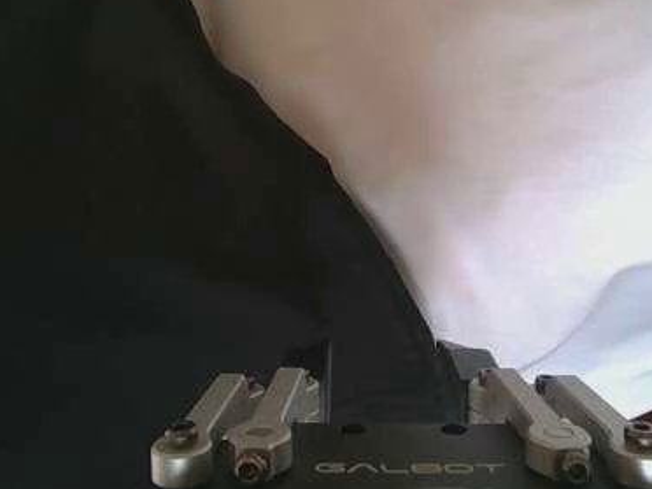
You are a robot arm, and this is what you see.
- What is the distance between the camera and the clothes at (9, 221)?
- 269 mm
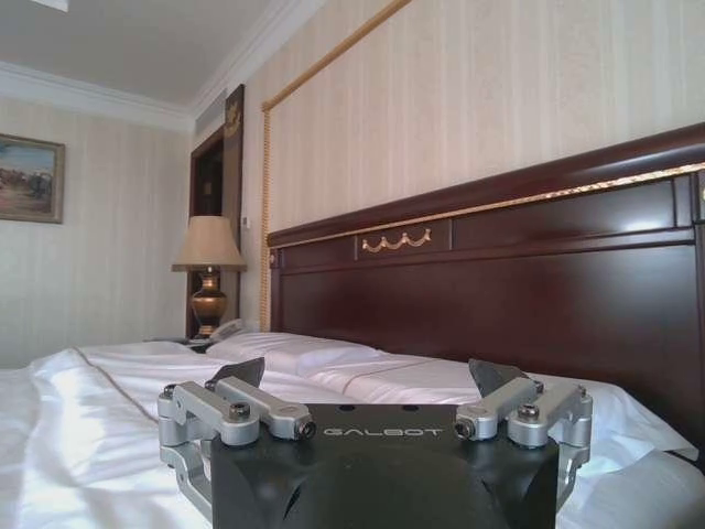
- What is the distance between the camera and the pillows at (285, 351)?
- 1469 mm
